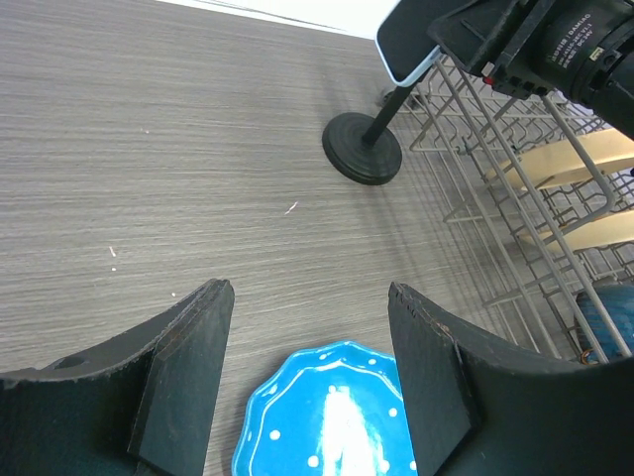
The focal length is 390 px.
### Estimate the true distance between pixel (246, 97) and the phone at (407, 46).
8.5in

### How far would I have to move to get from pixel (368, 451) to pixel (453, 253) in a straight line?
10.4in

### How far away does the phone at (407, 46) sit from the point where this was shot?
14.2in

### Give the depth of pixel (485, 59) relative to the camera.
11.1in

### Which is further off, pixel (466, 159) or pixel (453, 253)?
pixel (466, 159)

